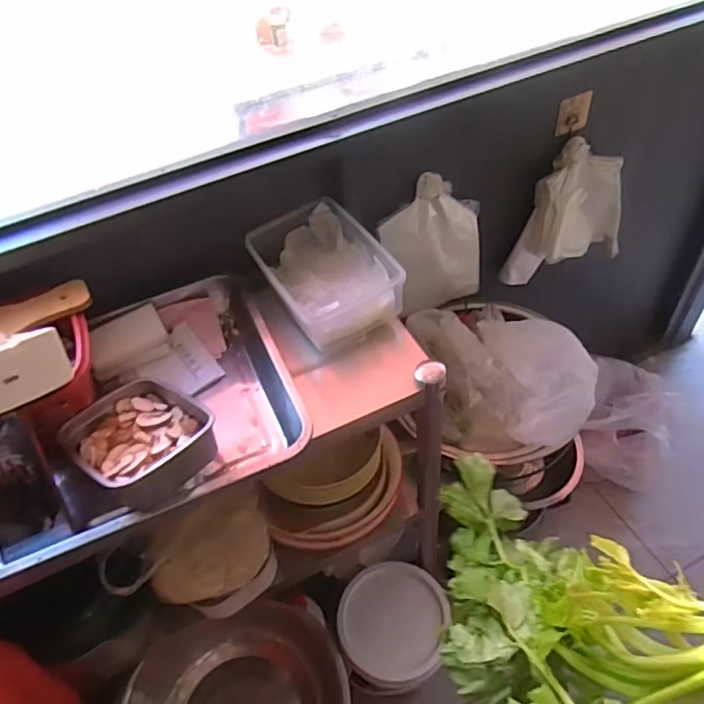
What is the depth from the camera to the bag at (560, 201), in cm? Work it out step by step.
Edges: (578, 135), (515, 285)
Real size across the line of sight ≈ 30.7 cm
Size in the image = √((578 − 515)² + (285 − 135)²) = 163 px
Focal length ≈ 580 px
Depth = focal length × real size / size in the image = 580 × 30.7 / 163 = 109.2 cm
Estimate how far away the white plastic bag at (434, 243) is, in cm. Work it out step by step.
Edges: (428, 171), (428, 308)
Real size across the line of sight ≈ 23.5 cm
Size in the image = 308 − 171 = 137 px
Depth = focal length × real size / size in the image = 580 × 23.5 / 137 = 99.5 cm
